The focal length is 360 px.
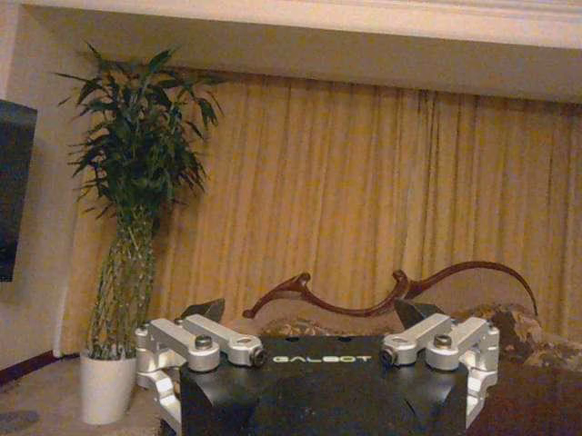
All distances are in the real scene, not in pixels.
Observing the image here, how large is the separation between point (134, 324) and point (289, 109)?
5.996ft

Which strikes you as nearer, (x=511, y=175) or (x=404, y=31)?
(x=404, y=31)

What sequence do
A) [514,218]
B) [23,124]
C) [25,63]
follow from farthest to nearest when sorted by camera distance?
[514,218]
[25,63]
[23,124]

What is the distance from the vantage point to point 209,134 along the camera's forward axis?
2.720 meters

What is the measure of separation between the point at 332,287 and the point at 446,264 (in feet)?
2.734

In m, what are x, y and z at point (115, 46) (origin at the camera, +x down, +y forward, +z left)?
(-1.228, 2.463, 1.226)

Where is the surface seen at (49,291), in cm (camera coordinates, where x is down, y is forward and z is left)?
(48.4, 250.8, 171.8)

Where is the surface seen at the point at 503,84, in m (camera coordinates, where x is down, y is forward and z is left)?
(-0.957, 2.432, -1.451)

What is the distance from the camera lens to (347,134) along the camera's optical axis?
2689 millimetres

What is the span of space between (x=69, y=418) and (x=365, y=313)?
5.570ft

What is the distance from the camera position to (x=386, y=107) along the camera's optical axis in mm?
2695

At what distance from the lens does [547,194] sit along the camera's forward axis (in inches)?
102.78

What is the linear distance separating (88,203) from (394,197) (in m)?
2.262

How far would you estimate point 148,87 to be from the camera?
211.6cm

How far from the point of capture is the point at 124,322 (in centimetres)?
209.3

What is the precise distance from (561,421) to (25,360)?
2890 millimetres

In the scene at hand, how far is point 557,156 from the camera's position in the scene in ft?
8.645

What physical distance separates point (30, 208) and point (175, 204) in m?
0.890

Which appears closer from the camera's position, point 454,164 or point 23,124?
point 23,124

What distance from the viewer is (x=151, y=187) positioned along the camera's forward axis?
78.62 inches

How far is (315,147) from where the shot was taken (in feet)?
8.812

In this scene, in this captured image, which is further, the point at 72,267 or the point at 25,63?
the point at 72,267

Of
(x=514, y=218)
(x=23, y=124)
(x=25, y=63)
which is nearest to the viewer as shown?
(x=23, y=124)
